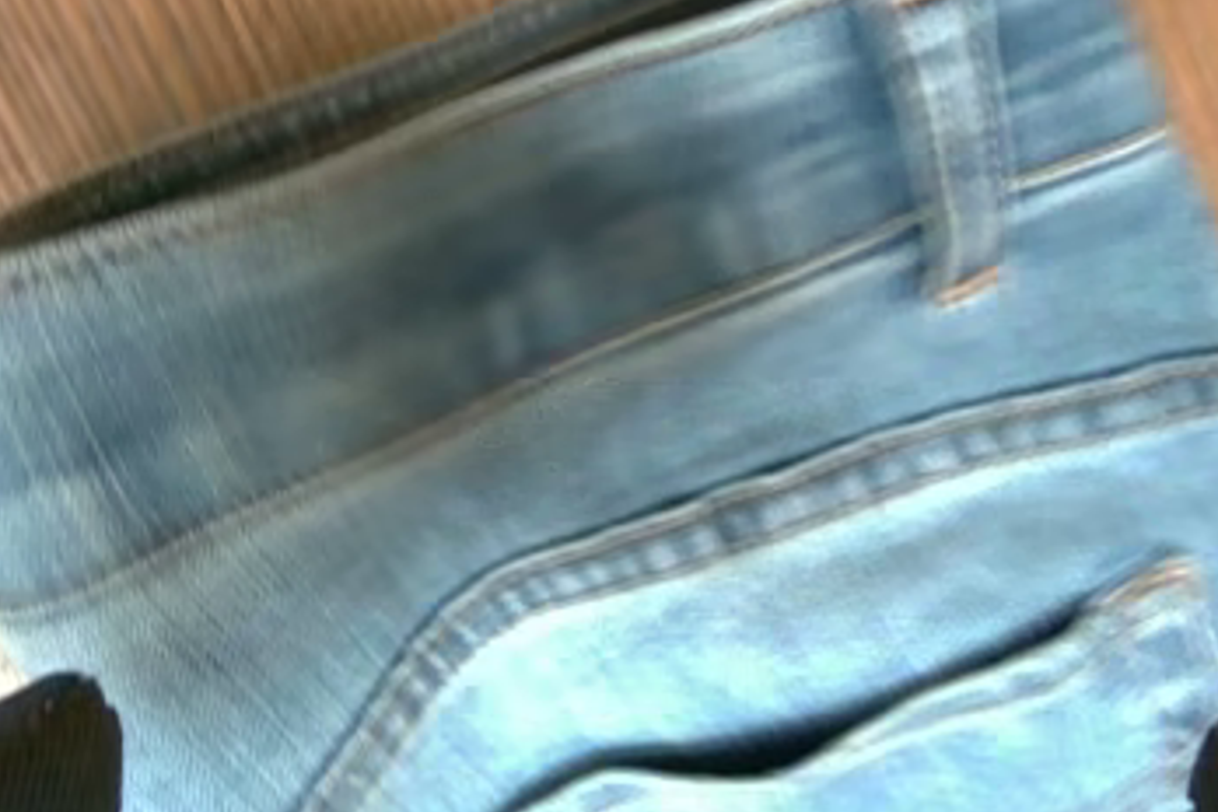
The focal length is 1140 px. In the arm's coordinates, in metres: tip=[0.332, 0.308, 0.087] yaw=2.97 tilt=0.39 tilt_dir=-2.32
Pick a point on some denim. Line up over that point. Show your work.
Denim: at (617, 446)
Going straight down, the gripper lands at: (530, 462)
Offset right in the picture ≈ 0.015 m
Offset up in the picture ≈ 0.002 m
Picture right, in the arm's axes = (cos(yaw), sin(yaw)) = (cos(2.97), sin(2.97)) = (-0.985, 0.171)
Picture up, in the arm's axes = (-sin(yaw), cos(yaw)) = (-0.171, -0.985)
Move = offset right · picture right + offset up · picture up = 0.015 · (-0.985, 0.171) + 0.002 · (-0.171, -0.985) = (-0.015, 0.001) m
New position = tip + move = (0.332, 0.308) + (-0.015, 0.001) = (0.317, 0.309) m
Distance to move = √((-0.015)² + 0.001²) = 0.015 m
Lined up before moving (within 0.02 m)? 0.015 < 0.02, so yes
